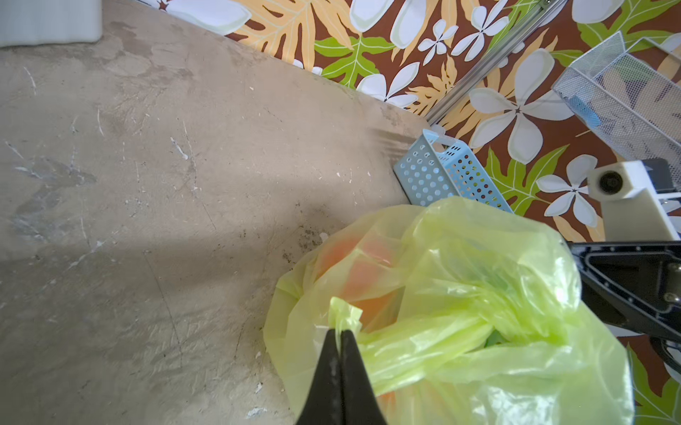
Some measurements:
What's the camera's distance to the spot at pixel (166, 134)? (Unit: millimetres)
228 mm
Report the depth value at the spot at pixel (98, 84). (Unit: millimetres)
214 mm
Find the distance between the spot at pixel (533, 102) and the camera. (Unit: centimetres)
61.4 cm
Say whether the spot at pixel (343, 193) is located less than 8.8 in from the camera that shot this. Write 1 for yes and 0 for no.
0
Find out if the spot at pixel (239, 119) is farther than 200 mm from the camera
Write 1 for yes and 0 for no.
1
